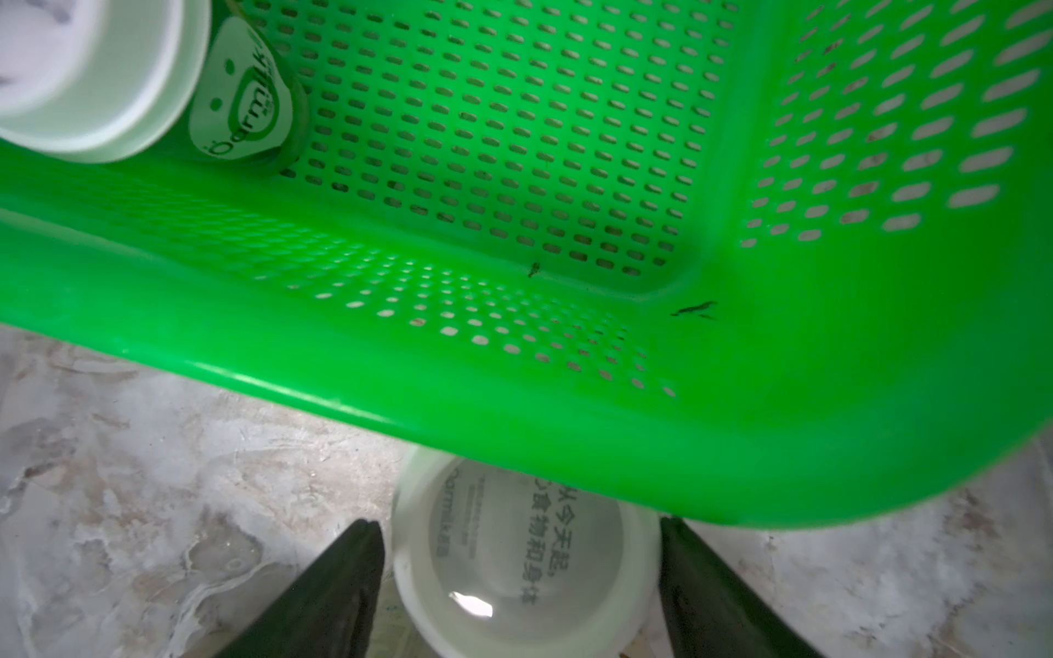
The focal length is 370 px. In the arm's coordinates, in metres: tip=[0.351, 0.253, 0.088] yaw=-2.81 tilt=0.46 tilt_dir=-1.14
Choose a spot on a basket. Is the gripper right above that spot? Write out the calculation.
Basket: pixel (649, 252)
Going straight down, the gripper lands at: (521, 535)
Offset right in the picture ≈ 0.050 m
Offset up in the picture ≈ 0.080 m
Picture right, in the arm's axes = (cos(yaw), sin(yaw)) = (cos(-2.81), sin(-2.81)) = (-0.946, -0.326)
Picture up, in the arm's axes = (-sin(yaw), cos(yaw)) = (0.326, -0.946)
Move = offset right · picture right + offset up · picture up = 0.050 · (-0.946, -0.326) + 0.080 · (0.326, -0.946) = (-0.021, -0.092) m
Goal = tip + move = (0.351, 0.253) + (-0.021, -0.092) = (0.330, 0.161) m
Distance to move = √((-0.021)² + (-0.092)²) = 0.094 m
Lined up (within 0.02 m)? 0.094 ≥ 0.02, so no
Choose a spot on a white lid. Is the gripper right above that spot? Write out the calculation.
White lid: pixel (528, 560)
Going straight down, the gripper lands at: (521, 535)
Offset right in the picture ≈ 0.001 m
Offset up in the picture ≈ -0.006 m
Picture right, in the arm's axes = (cos(yaw), sin(yaw)) = (cos(-2.81), sin(-2.81)) = (-0.946, -0.326)
Picture up, in the arm's axes = (-sin(yaw), cos(yaw)) = (0.326, -0.946)
Move = offset right · picture right + offset up · picture up = 0.001 · (-0.946, -0.326) + (-0.006) · (0.326, -0.946) = (-0.003, 0.005) m
Goal = tip + move = (0.351, 0.253) + (-0.003, 0.005) = (0.348, 0.258) m
Distance to move = √((-0.003)² + 0.005²) = 0.006 m
Lined up (within 0.02 m)? 0.006 < 0.02, so yes
